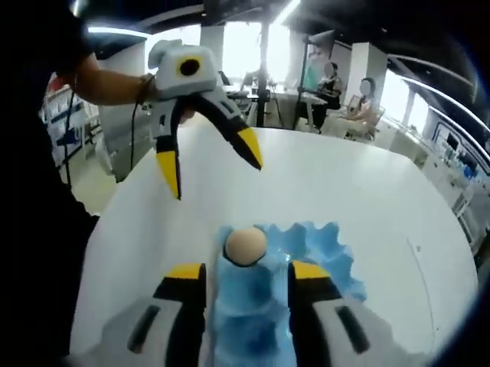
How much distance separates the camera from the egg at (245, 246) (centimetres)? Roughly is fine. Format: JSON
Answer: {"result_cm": 14}
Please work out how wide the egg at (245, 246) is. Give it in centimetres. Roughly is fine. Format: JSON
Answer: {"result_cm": 4}
